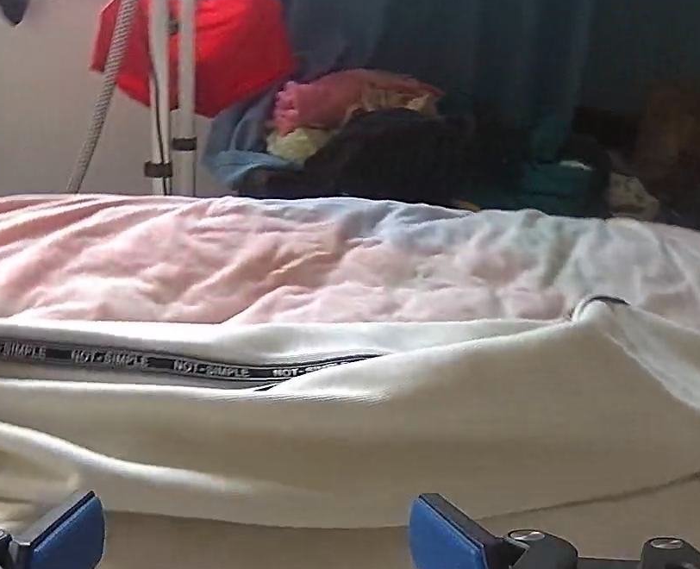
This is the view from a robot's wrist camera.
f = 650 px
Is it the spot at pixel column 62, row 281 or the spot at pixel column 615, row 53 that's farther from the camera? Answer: The spot at pixel column 615, row 53.
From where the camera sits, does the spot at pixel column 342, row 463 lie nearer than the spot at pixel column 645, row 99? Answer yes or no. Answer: Yes.
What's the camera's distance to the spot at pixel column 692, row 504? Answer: Roughly 32cm.
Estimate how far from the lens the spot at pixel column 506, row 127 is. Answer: Roughly 132cm.
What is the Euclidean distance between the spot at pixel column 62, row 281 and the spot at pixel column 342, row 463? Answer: Roughly 28cm.
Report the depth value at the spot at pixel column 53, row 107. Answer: Roughly 151cm.
